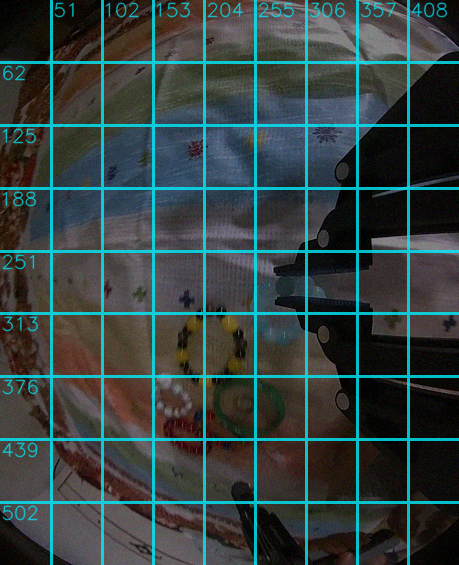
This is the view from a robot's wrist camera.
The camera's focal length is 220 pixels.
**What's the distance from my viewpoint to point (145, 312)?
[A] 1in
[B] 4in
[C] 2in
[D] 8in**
[D]

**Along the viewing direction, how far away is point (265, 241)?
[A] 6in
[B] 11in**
[A]

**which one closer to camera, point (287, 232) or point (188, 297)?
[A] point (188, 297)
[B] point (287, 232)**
[B]

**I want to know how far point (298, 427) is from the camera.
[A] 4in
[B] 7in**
[B]

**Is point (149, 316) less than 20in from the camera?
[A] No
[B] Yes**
[B]

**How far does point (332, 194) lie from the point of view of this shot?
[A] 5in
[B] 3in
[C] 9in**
[A]

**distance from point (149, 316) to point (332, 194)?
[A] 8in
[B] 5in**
[A]

